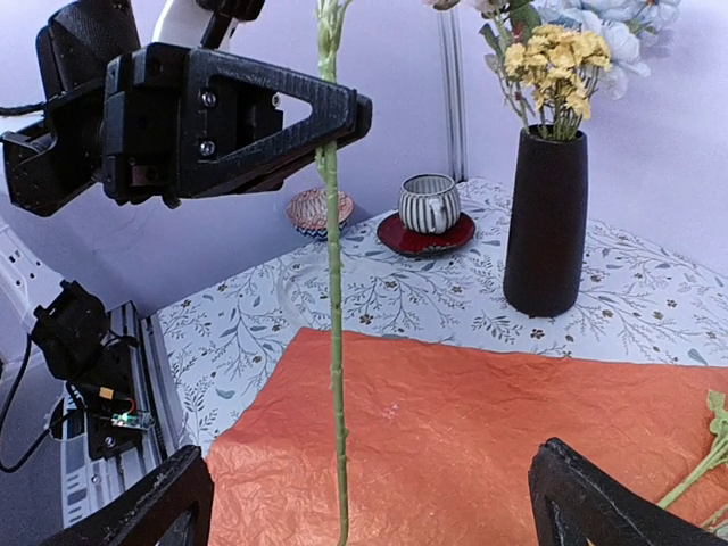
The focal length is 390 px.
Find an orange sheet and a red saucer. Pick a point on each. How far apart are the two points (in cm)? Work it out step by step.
Orange sheet: at (448, 423), depth ≈ 33.2 cm
Red saucer: at (407, 243), depth ≈ 59.5 cm
Gap in the image plane ≈ 18.3 cm
Depth gap = 59.5 - 33.2 = 26.3 cm
Distance = √(gap in the image plane² + depth gap²) = √(18.3² + 26.3²) = 32.0 cm
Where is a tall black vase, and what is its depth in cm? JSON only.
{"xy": [544, 258], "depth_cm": 38.9}
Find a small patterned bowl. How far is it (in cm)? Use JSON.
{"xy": [307, 207], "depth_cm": 67.9}
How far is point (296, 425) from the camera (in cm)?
34.8
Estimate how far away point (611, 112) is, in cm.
50.0
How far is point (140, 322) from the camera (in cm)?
54.2
